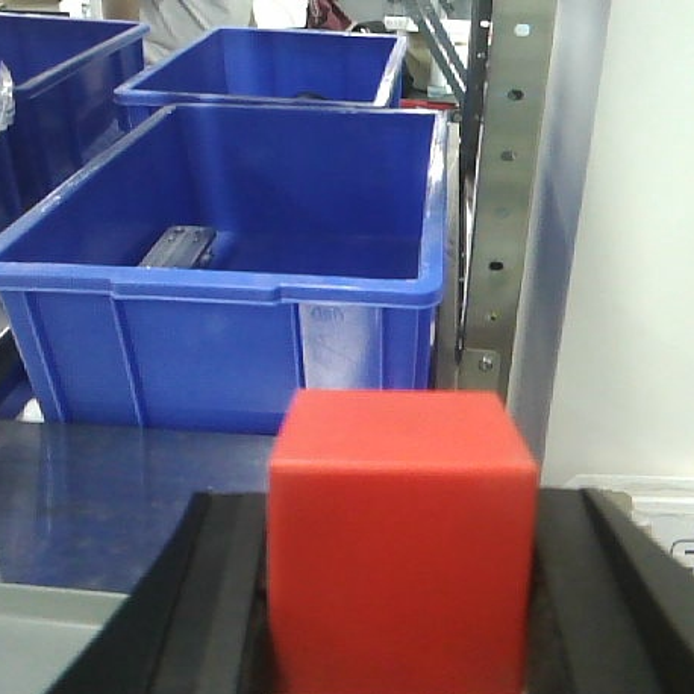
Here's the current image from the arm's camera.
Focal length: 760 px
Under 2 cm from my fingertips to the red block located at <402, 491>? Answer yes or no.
No.

